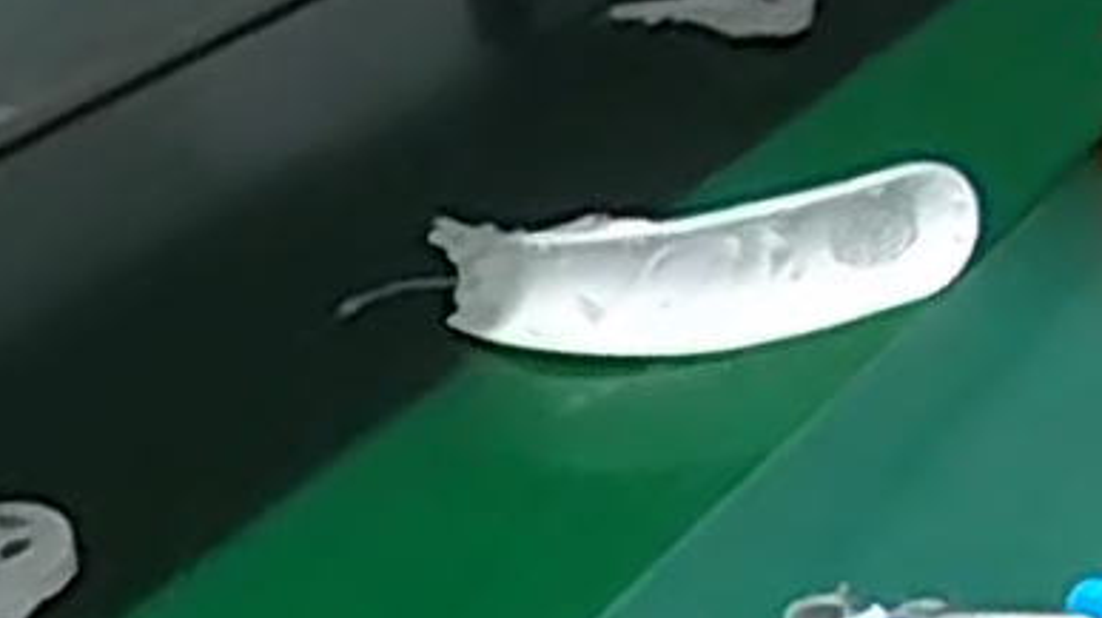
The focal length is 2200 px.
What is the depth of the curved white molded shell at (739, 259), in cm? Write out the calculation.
Edges: (449, 304), (980, 238)
Physical size ≈ 20.1 cm
Size in the image = sqrt((980 - 449)^2 + (304 - 238)^2) = 535 px
Depth = focal length * physical size / size in the image = 2200 * 20.1 / 535 = 82.7 cm
